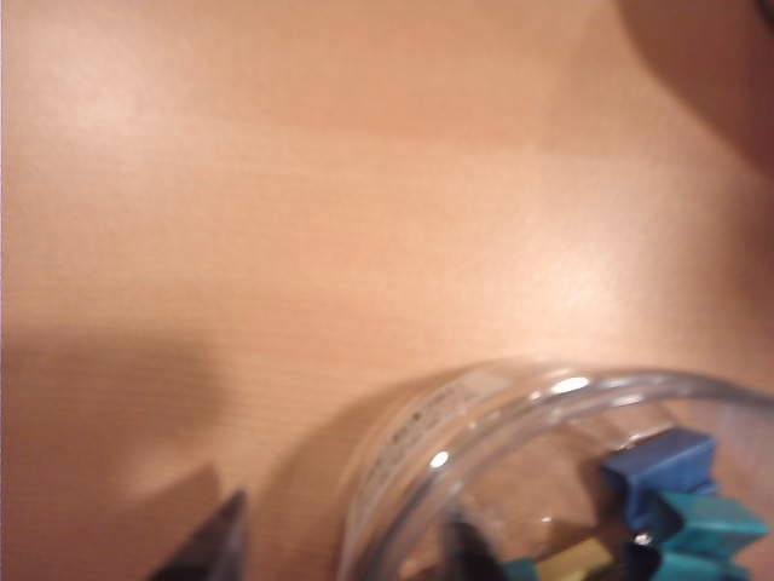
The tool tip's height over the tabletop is 0.049 m.
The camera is 0.149 m above the tabletop.
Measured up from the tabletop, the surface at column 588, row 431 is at 0.000 m.
